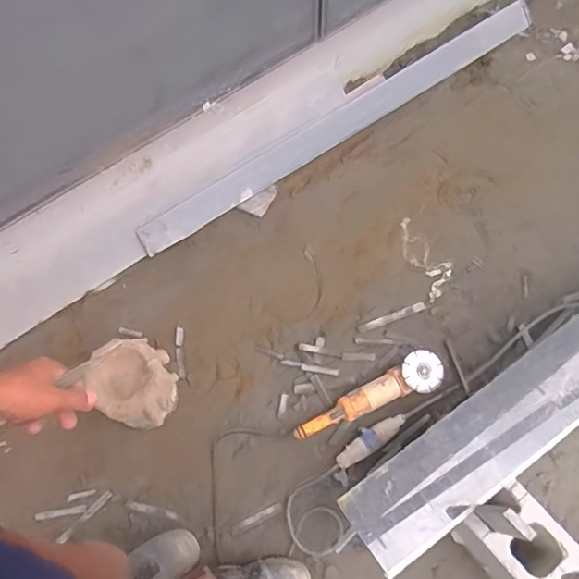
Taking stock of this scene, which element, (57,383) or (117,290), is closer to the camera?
(57,383)

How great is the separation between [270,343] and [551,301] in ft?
2.53

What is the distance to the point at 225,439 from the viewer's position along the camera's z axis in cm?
129.6

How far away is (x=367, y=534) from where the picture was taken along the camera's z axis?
3.390ft

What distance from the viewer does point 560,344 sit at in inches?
46.73

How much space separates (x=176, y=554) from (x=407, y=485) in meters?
0.52

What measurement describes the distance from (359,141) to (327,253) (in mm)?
401

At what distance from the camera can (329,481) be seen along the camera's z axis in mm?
1254

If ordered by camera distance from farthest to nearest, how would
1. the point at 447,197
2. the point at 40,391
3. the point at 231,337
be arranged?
the point at 447,197, the point at 231,337, the point at 40,391

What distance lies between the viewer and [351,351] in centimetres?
139.5

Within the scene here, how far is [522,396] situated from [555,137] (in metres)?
0.98

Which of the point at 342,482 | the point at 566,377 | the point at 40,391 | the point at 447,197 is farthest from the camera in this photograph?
the point at 447,197

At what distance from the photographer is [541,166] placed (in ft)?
5.43

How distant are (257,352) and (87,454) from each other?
0.50 metres

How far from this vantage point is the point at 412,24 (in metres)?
1.73

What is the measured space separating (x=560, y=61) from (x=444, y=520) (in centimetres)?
156.5

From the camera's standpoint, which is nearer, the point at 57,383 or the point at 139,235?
the point at 57,383

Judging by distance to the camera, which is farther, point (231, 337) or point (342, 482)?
point (231, 337)

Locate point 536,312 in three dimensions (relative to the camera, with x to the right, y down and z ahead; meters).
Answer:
(0.663, 0.062, 1.431)

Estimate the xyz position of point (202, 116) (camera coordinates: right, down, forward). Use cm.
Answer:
(-24.9, -49.2, 149.9)

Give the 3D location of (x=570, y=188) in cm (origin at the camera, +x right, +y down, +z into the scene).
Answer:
(84.1, -30.3, 161.4)

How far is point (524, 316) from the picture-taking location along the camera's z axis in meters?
1.43

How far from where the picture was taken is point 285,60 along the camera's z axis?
1584 mm
